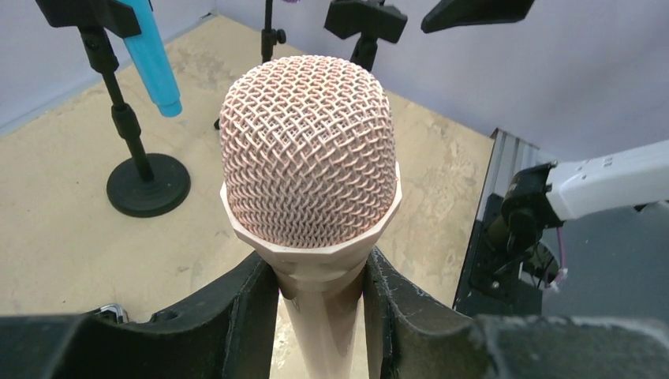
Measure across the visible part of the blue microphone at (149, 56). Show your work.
Real size ~ 3.0 cm
Edges: (134, 62), (165, 52)
Size in the image = sqrt((165 - 134)**2 + (62 - 52)**2) = 33 px
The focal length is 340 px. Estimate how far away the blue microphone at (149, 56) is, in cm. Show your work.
Distance = focal length * real size / size in the image = 340 * 3.0 / 33 = 30.9 cm
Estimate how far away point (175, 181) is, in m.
0.497
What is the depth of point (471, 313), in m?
0.476
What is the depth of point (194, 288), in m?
0.427
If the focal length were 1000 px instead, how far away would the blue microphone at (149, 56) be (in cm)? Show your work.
Distance = focal length * real size / size in the image = 1000 * 3.0 / 33 = 90.9 cm
